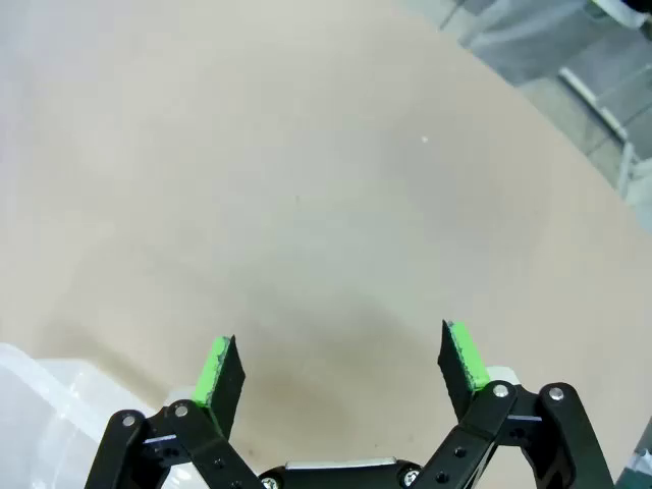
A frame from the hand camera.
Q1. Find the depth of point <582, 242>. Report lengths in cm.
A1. 27.2 centimetres.

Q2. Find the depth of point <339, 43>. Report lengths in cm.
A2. 26.2 centimetres.

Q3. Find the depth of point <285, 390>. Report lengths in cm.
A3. 23.3 centimetres.

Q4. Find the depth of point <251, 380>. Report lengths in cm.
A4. 23.1 centimetres.

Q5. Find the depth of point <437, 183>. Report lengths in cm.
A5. 25.9 centimetres.

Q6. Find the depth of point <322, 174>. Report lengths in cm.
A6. 24.9 centimetres.

